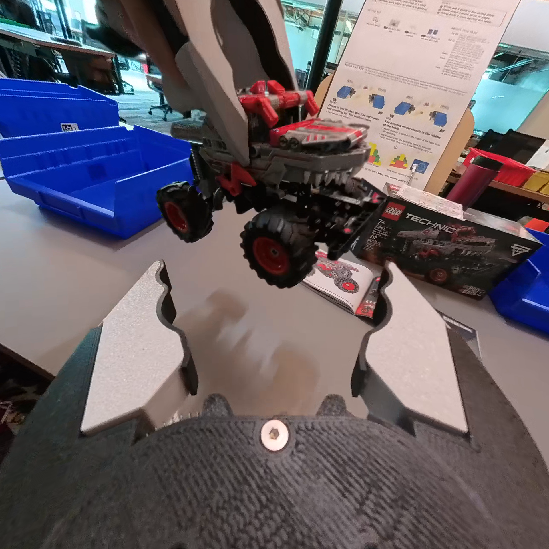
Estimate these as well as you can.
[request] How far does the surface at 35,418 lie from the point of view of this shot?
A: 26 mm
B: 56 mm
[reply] B
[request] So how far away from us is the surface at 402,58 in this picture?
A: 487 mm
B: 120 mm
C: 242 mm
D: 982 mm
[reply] A
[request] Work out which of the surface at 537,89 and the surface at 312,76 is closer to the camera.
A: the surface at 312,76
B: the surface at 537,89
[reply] A
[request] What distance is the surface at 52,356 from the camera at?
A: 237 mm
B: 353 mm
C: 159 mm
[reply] A
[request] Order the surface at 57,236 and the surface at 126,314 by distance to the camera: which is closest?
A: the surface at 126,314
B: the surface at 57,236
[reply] A
